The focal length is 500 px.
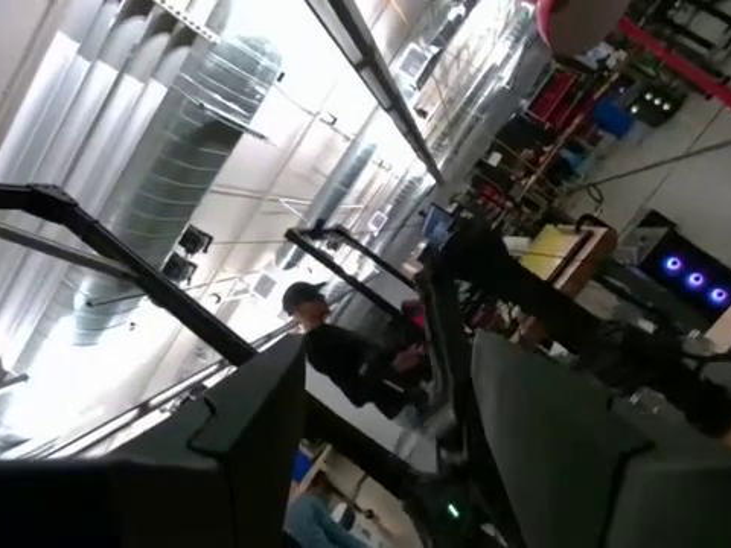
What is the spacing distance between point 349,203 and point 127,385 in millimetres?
2770

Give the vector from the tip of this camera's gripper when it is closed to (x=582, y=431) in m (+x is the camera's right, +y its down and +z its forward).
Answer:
(0.023, 0.003, -0.042)

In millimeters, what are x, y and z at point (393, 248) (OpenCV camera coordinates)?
(302, -276, 5442)

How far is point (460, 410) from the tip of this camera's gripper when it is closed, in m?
0.45

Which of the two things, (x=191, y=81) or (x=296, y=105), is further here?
(x=296, y=105)

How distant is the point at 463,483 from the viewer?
491mm

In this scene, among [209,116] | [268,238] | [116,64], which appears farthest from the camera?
[268,238]

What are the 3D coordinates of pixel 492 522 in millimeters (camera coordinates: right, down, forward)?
(120, 237, 474)

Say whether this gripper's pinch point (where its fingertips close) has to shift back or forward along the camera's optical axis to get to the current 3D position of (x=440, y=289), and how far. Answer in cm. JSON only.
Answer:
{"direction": "forward", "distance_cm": 50.2}

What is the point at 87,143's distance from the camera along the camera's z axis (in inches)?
77.78

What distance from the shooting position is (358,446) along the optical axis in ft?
2.47

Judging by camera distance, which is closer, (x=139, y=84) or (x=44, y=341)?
(x=139, y=84)

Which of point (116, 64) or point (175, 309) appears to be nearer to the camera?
point (175, 309)

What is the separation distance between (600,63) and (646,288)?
181.41 inches

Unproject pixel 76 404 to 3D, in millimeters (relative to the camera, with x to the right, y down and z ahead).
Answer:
(-1971, 889, 3292)

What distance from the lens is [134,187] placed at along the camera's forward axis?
2465 millimetres

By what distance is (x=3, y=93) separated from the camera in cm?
178.6

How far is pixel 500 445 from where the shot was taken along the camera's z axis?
9.2cm

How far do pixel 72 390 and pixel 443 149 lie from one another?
164.30 inches

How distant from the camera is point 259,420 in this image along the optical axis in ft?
0.22

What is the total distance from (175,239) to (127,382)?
1537 mm

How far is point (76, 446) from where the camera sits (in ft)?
10.82

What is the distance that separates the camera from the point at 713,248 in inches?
116.38

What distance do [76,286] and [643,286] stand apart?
2824 millimetres

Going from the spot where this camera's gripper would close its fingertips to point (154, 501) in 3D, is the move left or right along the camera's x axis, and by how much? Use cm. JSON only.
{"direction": "left", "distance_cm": 2.3}

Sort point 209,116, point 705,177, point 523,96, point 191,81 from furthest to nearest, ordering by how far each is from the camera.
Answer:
point 523,96 → point 705,177 → point 209,116 → point 191,81

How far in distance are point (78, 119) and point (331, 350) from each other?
57.82 inches
